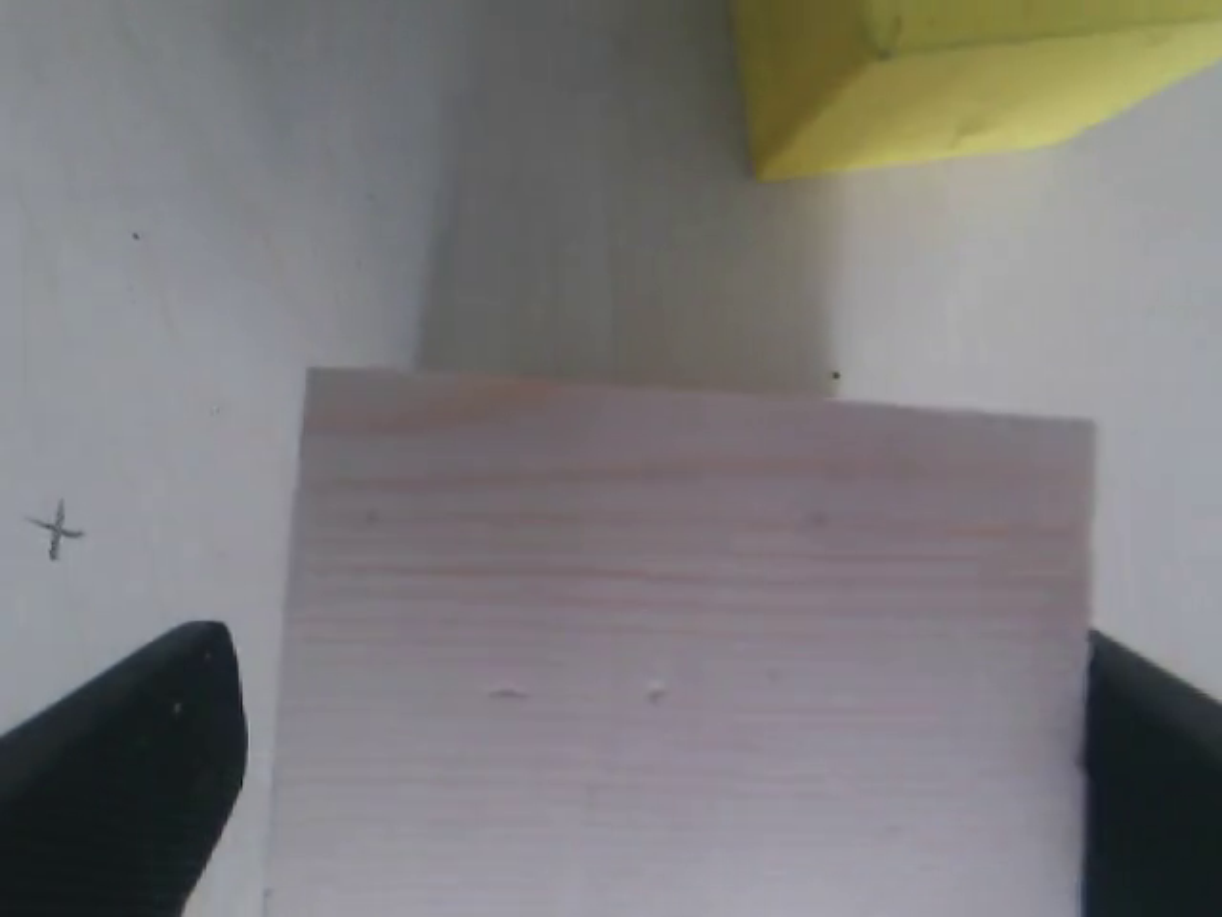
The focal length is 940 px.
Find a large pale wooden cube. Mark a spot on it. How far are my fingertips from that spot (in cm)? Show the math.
Where the fingertips would meet: at (621, 684), depth ≈ 12.0 cm
Large pale wooden cube: at (688, 575), depth ≈ 9.7 cm
Ahead = object depth − fingertip depth = 9.7 − 12.0 = -2.3 cm
Right of the fingertips ≈ 0.7 cm
Down from the fingertips ≈ -1.8 cm
Distance = √(ahead² + right² + down²) = √((-2.3)² + 0.7² + (-1.8)²) = 3.0 cm
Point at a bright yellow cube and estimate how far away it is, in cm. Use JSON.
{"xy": [955, 79], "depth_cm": 13.0}
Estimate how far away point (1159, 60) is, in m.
0.132
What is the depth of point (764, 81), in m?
0.161
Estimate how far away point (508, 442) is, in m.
0.095
